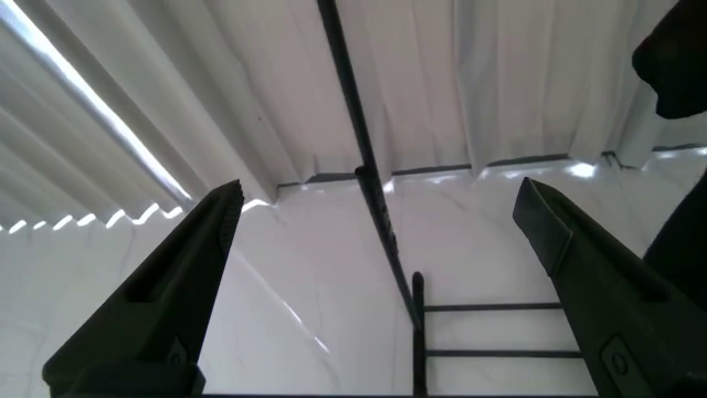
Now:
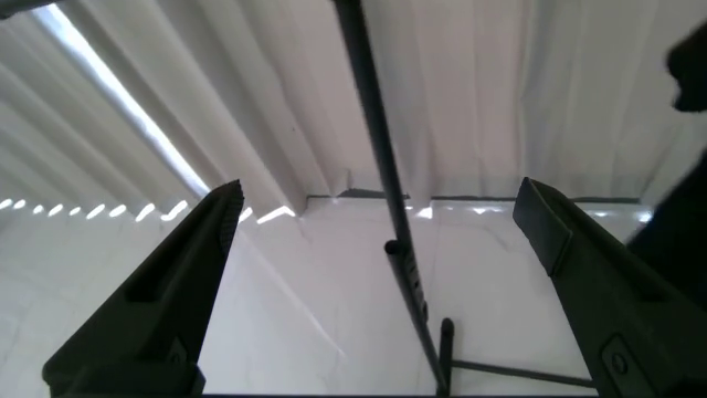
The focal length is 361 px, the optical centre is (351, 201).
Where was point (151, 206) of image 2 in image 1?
[121, 211]
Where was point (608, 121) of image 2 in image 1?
[533, 88]
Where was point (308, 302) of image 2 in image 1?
[289, 278]
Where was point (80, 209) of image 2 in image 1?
[45, 222]
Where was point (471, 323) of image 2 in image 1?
[438, 274]
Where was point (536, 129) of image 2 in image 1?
[475, 100]
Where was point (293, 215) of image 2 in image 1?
[266, 204]
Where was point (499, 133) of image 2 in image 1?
[446, 107]
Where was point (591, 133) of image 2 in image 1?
[521, 100]
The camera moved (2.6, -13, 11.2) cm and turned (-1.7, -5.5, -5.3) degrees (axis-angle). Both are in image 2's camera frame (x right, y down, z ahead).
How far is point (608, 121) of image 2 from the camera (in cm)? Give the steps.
Match in image 1: (533, 88)
Lens distortion: small
Corrected for the turn = (533, 88) rotated by (1.7, 5.5, 5.3) degrees = (592, 89)
Disparity in y = 89 - 121 = -32 px
Pixels from centre = 89 - 201 = -112 px
Depth = (focal length * move down - pixels from centre * move ahead) / disparity = (361 * (-13) - (-112) * 11.2) / (-32) = (-4693 - (-1254.4)) / (-32) = -3438.6 / (-32) = 107.5 cm
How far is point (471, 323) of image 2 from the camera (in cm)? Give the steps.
Match in image 1: (438, 274)
Lens distortion: small
Corrected for the turn = (438, 274) rotated by (1.7, 5.5, 5.3) degrees = (468, 274)
Disparity in y = 274 - 323 = -49 px
Pixels from centre = 274 - 201 = 73 px
Depth = (focal length * move down - pixels from centre * move ahead) / disparity = (361 * (-13) - 73 * 11.2) / (-49) = (-4693 - 817.6) / (-49) = -5510.6 / (-49) = 112.5 cm
